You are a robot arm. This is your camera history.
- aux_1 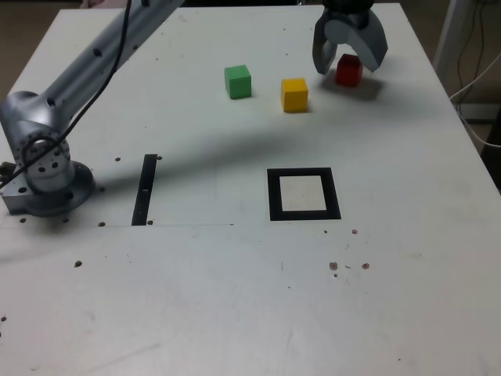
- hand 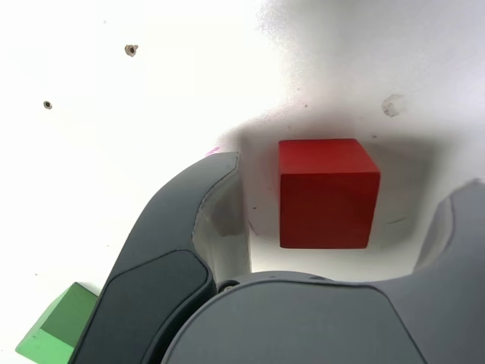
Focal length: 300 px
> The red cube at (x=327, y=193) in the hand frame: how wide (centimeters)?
4.0
